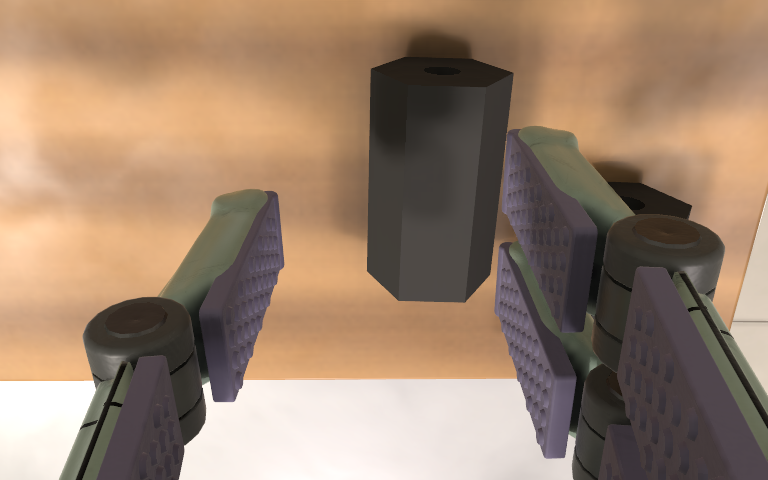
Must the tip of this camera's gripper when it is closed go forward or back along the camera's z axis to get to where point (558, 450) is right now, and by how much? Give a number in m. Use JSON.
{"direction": "back", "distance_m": 0.018}

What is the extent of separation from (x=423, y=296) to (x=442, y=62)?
6.6 cm

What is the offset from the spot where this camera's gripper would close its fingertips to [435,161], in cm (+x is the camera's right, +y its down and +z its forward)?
(1.2, -2.5, 4.0)

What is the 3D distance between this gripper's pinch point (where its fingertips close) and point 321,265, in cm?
9.5

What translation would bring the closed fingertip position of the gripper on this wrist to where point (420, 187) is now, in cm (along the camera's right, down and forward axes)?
(0.8, -1.9, 4.3)

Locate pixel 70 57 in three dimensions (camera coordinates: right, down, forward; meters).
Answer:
(-0.091, -0.053, 0.192)

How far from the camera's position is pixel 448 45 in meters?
0.19

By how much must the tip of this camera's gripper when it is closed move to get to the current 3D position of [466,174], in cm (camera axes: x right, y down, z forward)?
(2.0, -2.2, 4.2)

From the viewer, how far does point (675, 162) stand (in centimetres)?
20.5

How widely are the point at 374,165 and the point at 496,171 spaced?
0.112 ft

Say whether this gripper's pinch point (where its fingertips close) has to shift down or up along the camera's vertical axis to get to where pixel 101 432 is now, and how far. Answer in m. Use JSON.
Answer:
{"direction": "down", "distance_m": 0.017}

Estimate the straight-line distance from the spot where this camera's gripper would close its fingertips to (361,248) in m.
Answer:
0.09

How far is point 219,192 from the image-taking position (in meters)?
0.21

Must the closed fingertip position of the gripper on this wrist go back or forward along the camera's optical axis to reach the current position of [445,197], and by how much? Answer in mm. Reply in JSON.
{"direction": "forward", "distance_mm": 45}

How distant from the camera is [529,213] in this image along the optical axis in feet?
0.39

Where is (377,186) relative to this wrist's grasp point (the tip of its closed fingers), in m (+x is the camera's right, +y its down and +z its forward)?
(-0.003, -0.020, 0.056)

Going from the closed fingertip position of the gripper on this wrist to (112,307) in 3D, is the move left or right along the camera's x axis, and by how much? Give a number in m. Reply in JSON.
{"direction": "left", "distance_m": 0.042}

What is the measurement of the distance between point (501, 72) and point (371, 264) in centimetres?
6.7

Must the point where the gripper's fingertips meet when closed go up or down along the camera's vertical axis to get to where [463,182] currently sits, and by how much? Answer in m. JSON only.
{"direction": "up", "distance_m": 0.020}

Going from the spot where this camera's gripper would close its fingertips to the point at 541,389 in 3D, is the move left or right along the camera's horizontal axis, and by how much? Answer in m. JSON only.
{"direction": "right", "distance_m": 0.026}
